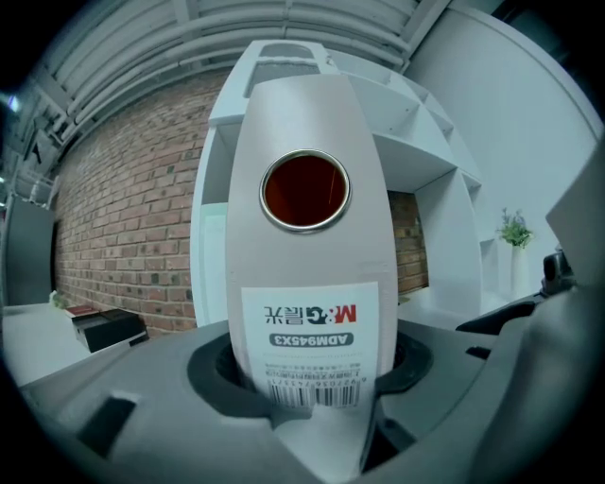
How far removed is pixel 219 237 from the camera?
0.447 ft

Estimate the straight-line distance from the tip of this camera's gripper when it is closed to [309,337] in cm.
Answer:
5.9

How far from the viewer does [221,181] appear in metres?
0.246

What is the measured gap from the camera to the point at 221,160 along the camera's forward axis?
23.8 cm

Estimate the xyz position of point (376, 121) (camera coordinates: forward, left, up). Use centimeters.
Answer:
(48.6, -30.7, 54.2)

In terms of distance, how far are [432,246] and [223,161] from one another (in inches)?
29.01

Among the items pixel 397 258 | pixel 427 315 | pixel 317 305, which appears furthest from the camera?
pixel 397 258

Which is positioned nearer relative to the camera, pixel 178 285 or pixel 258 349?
pixel 258 349

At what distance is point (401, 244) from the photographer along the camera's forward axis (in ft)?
1.893

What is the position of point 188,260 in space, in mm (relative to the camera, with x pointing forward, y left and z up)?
(429, 430, -63)

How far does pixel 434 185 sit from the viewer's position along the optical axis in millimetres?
431

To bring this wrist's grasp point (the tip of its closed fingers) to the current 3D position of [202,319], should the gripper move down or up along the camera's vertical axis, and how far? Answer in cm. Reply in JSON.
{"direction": "down", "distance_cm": 4.8}

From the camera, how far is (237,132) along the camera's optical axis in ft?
0.730

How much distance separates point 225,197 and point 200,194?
99 millimetres

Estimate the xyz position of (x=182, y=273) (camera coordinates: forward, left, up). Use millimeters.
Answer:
(419, 453, -112)

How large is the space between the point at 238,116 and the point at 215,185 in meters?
0.132

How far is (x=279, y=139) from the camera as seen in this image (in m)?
0.067

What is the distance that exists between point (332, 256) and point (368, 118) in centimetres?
73.3

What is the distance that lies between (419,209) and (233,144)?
0.703 metres

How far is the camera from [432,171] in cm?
37.2

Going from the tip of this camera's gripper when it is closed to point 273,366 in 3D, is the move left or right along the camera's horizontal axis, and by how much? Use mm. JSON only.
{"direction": "left", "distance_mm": 24}

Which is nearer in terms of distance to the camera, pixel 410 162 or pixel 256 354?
pixel 256 354

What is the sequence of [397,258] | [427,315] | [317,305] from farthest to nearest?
[397,258], [427,315], [317,305]

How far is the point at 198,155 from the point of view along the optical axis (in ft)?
1.573

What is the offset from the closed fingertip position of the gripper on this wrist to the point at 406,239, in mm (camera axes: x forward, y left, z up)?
(477, -451, 69)

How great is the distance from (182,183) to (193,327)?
567 millimetres

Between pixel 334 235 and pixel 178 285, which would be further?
pixel 178 285
